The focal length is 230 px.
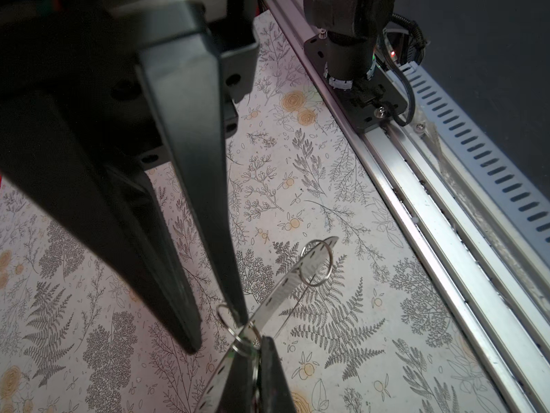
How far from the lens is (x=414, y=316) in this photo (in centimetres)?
24.4

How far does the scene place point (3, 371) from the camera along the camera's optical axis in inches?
12.47

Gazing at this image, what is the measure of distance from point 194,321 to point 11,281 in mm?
549

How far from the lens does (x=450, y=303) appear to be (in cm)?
24.3

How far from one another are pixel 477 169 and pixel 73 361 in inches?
22.57

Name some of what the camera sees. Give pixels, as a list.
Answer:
- keyring [294, 282]

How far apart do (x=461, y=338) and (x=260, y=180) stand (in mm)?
278

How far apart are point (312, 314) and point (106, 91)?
0.864ft

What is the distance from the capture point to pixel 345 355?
242 millimetres

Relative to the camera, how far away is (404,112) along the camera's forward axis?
1.073 feet

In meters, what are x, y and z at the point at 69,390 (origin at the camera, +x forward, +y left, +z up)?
(0.285, 0.285, -0.237)

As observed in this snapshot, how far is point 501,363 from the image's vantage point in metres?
0.22

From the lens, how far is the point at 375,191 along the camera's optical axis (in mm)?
301

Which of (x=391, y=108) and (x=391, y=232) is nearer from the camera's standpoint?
(x=391, y=232)

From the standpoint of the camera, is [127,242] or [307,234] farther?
[307,234]

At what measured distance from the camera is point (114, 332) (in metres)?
0.30

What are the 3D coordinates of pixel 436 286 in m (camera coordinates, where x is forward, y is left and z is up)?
(0.253, -0.169, -0.079)

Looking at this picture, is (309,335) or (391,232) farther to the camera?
(391,232)
